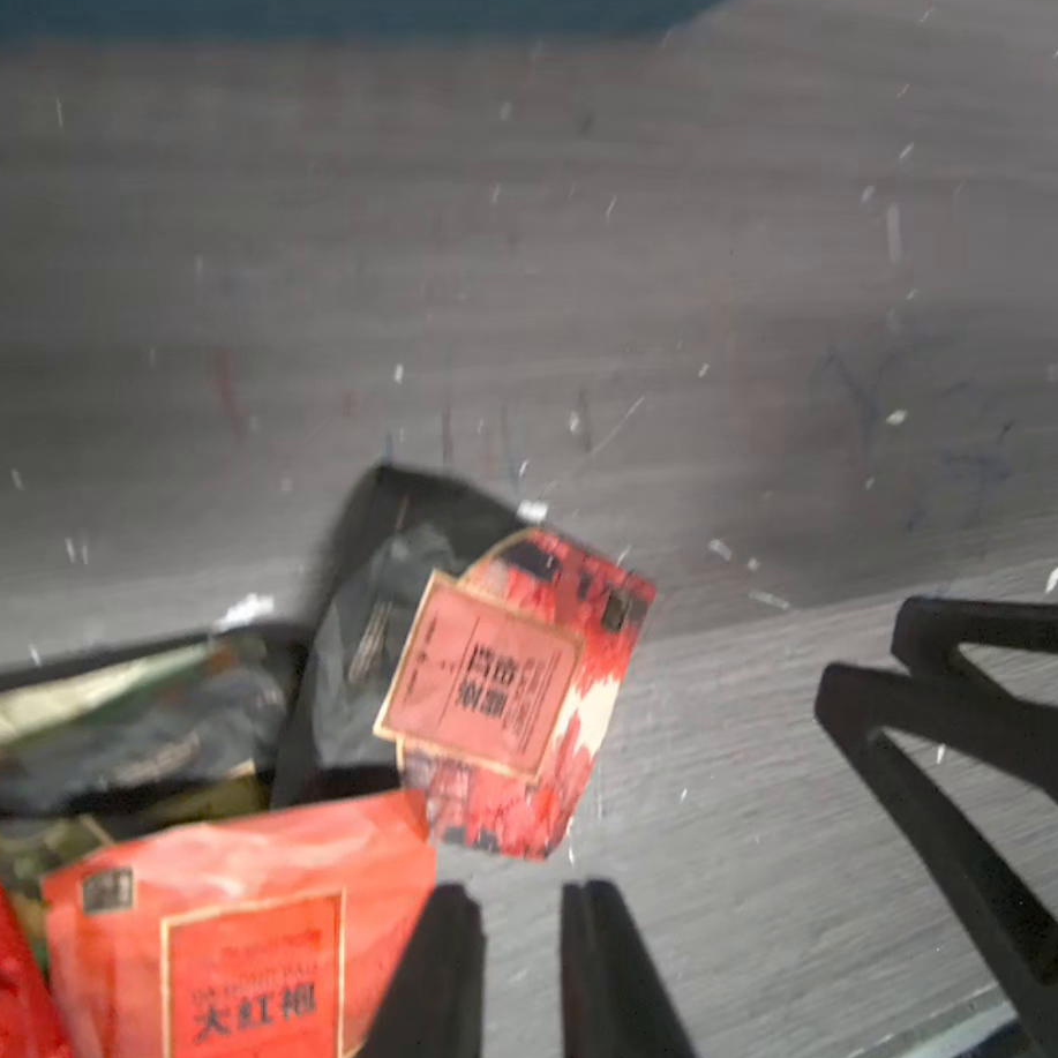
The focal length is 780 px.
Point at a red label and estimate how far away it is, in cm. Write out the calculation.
Position in the image: (254, 967)
Edges: (168, 1015), (341, 1013)
Span in pixels = √((341 - 168)² + (1015 - 1013)²) = 173 px
Real span ≈ 3.7 cm
Depth = focal length · real span / span in pixels = 780 · 3.7 / 173 = 16.7 cm
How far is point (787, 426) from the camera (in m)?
0.24
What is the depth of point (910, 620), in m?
0.19
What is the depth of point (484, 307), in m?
0.20
